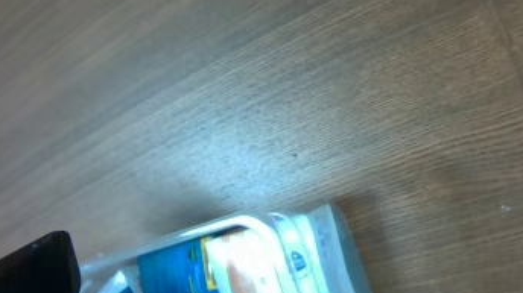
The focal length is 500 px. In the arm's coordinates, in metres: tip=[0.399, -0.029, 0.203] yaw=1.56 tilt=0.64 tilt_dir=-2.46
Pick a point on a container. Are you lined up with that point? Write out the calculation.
Container: pixel (248, 284)
Going straight down, the gripper lands at: (486, 156)
Error right in the picture ≈ -0.134 m
Error up in the picture ≈ -0.082 m
Picture right, in the arm's axes = (cos(yaw), sin(yaw)) = (cos(1.56), sin(1.56)) = (0.011, 1.000)
Picture up, in the arm's axes = (-sin(yaw), cos(yaw)) = (-1.000, 0.011)
Move = error right × picture right + error up × picture up = -0.134 × (0.011, 1.000) + (-0.082) × (-1.000, 0.011) = (0.081, -0.135) m
Target = tip + move = (0.399, -0.029) + (0.081, -0.135) = (0.480, -0.164) m
Distance to move = √(0.081² + (-0.135)²) = 0.157 m
Lined up (within 0.02 m)? 0.157 ≥ 0.02, so no
